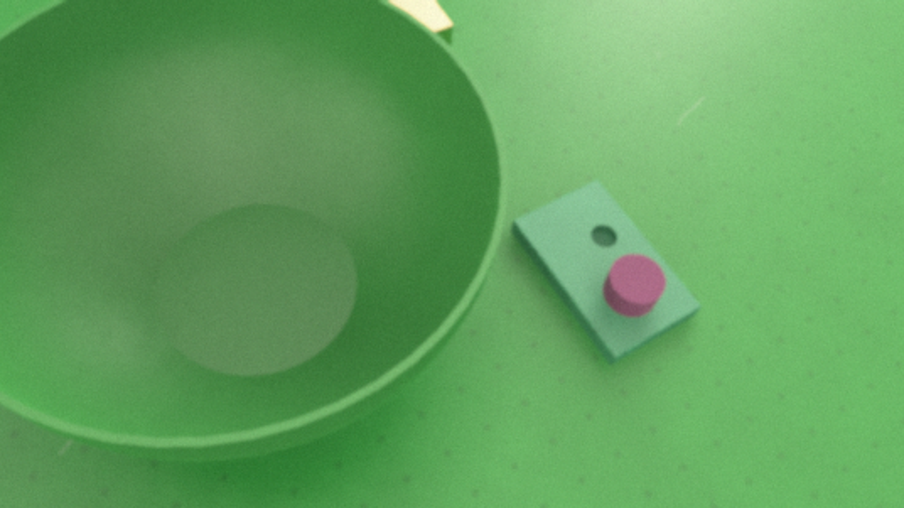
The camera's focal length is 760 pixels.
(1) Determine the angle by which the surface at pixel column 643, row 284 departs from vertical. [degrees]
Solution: Roughly 90°.
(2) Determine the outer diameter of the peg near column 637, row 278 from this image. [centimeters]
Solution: Roughly 2 centimeters.
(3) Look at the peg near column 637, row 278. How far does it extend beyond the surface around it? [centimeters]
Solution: Roughly 1 centimeter.
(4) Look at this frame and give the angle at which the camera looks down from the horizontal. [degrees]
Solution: Roughly 58°.
